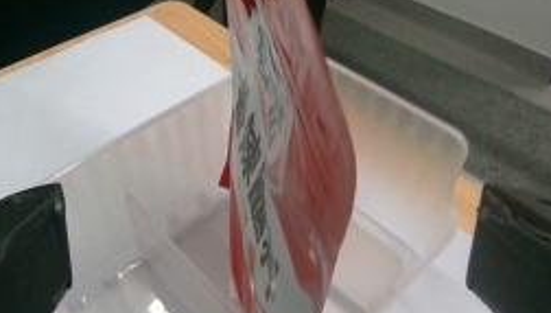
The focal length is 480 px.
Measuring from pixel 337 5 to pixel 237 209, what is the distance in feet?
5.61

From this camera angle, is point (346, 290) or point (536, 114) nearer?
point (346, 290)

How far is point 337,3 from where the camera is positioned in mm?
1822

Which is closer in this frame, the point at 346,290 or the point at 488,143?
the point at 346,290

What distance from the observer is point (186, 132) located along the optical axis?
27.3 cm

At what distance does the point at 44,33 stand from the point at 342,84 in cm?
122.3

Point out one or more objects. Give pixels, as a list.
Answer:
- clear plastic bin (414,138)

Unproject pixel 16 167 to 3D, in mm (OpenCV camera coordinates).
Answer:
(-198, 8, 344)

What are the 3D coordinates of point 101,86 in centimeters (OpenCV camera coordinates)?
(-15.7, -6.3, 41.7)

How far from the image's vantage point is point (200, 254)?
0.978 feet

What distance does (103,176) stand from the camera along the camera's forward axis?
240 mm

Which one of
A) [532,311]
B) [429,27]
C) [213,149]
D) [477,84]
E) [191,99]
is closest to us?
[532,311]

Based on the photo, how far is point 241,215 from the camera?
21.5cm

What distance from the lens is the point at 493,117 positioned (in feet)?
4.69

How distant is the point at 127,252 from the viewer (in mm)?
280

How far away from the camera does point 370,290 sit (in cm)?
27.3

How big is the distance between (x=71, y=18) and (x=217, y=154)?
1196 mm

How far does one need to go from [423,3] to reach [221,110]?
1607 millimetres
